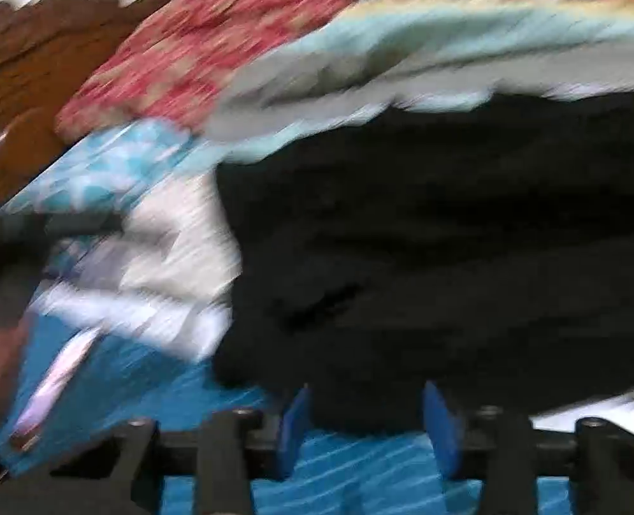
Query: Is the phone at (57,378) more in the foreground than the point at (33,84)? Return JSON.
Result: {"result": true}
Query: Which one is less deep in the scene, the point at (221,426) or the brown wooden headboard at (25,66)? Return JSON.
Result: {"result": "point at (221,426)"}
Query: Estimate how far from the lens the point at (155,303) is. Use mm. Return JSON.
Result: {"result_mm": 437}
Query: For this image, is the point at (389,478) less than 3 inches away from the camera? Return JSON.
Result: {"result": false}
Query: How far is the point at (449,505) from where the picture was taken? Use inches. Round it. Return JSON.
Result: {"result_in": 7}
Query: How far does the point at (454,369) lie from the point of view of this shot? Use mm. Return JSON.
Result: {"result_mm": 203}
